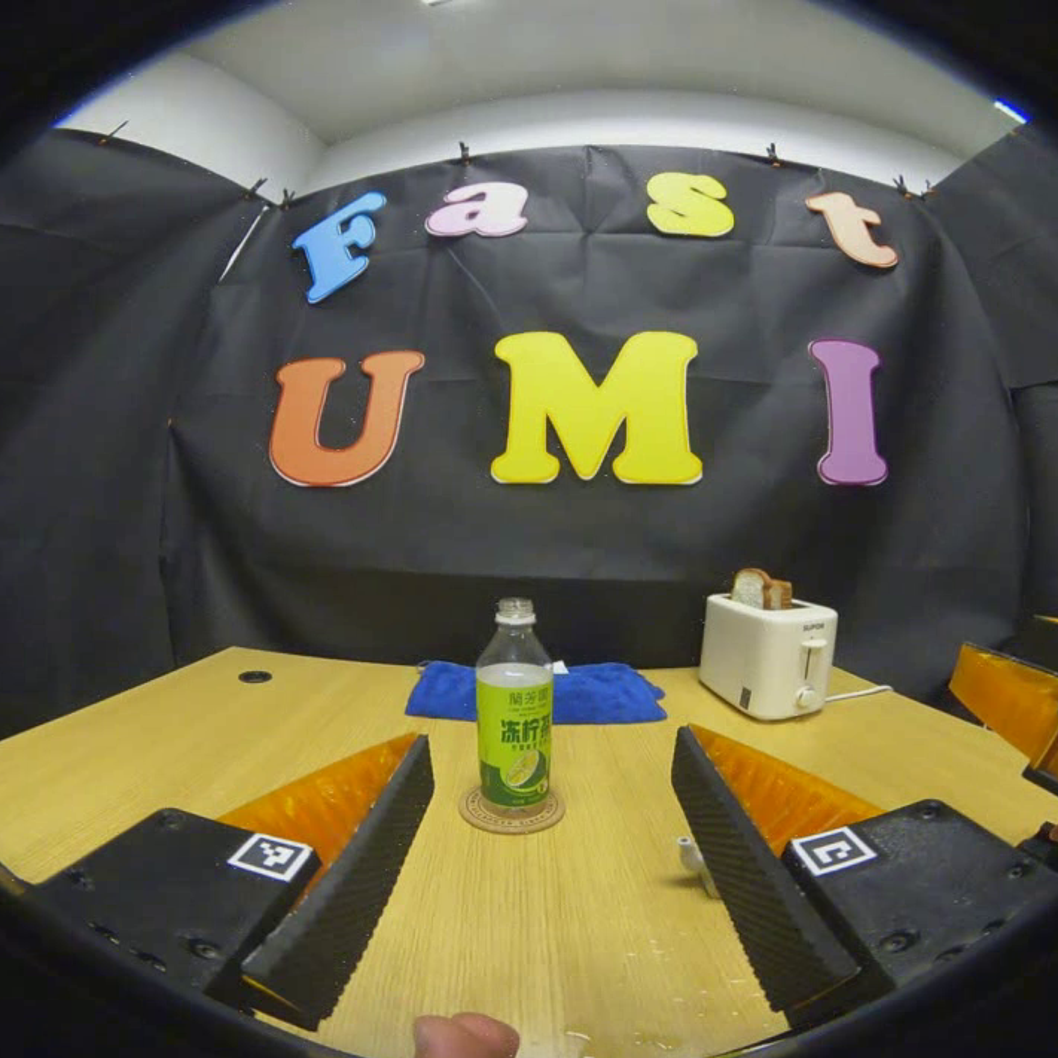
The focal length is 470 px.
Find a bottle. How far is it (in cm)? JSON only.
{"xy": [511, 667], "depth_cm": 31.4}
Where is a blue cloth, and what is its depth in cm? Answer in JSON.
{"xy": [603, 694], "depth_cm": 57.2}
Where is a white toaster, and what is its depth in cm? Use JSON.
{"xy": [768, 645], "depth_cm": 48.7}
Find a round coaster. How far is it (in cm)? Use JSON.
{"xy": [478, 813], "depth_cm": 32.3}
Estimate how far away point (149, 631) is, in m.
0.612
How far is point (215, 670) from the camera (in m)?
0.556
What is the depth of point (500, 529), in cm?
70.3
